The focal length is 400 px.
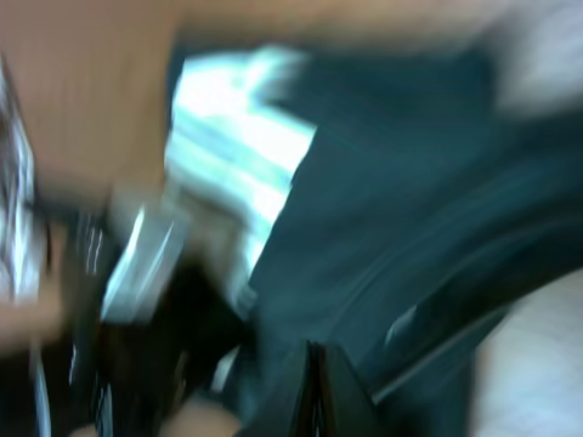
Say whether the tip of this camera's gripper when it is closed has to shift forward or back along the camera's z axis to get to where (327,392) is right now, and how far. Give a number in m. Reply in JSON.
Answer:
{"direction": "back", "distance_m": 0.028}

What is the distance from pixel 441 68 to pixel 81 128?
338 mm

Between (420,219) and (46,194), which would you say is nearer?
(420,219)

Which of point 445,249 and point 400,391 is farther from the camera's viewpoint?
point 400,391

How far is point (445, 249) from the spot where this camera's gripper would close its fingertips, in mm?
115

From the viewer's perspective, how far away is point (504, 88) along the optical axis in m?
0.154

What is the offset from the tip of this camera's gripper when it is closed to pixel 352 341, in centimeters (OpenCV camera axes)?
(3.0, 3.8, 13.4)

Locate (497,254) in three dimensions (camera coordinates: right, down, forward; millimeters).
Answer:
(92, 16, 170)

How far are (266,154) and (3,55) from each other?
0.401 m

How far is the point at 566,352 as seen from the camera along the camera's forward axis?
0.160m

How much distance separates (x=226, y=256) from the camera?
28.6cm

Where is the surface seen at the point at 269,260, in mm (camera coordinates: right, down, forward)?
(-14, 27, 261)

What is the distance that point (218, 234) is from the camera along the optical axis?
28.7 centimetres

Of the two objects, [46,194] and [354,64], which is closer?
[354,64]

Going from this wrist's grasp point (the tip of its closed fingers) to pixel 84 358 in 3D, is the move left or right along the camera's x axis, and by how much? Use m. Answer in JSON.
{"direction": "left", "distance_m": 0.105}

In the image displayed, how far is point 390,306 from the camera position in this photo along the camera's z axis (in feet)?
0.687

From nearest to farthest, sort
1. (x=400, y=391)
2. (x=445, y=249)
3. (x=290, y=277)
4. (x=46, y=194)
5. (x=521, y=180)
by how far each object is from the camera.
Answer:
(x=521, y=180) → (x=445, y=249) → (x=400, y=391) → (x=290, y=277) → (x=46, y=194)

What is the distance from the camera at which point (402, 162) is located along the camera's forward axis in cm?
18.8

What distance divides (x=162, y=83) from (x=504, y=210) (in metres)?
0.244

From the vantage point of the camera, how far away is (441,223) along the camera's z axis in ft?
0.604

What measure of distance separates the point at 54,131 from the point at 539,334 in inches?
17.98

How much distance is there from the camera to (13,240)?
1.552 feet

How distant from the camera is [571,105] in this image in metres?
0.141

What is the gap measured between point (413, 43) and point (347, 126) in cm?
5.0

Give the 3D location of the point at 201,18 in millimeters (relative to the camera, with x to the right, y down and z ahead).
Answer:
(-57, -127, 253)

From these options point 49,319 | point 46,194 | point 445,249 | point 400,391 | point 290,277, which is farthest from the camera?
point 49,319

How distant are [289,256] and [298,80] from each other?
4.13 inches
